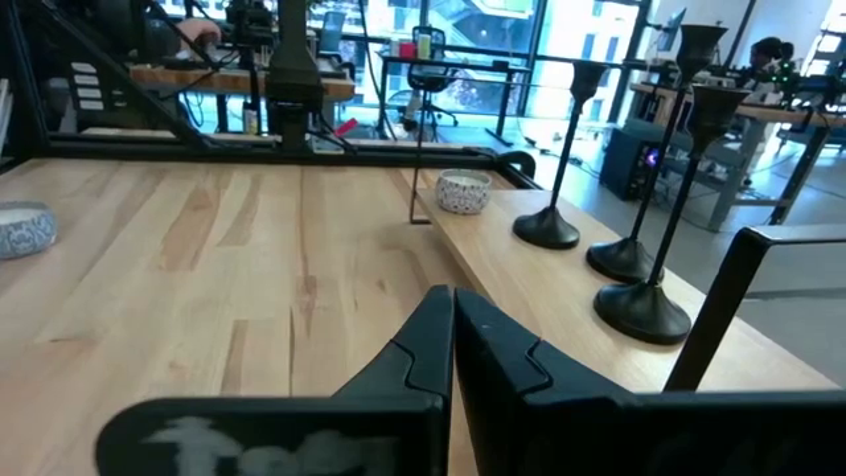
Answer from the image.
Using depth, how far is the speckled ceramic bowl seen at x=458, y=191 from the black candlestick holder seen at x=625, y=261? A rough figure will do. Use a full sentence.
The speckled ceramic bowl seen at x=458, y=191 and the black candlestick holder seen at x=625, y=261 are 18 cm apart.

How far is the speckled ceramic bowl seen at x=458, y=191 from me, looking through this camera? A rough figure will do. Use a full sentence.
The depth of the speckled ceramic bowl seen at x=458, y=191 is 46 cm.

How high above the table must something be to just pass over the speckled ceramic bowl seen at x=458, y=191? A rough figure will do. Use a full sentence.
The top of the speckled ceramic bowl seen at x=458, y=191 is 8 cm above the table.

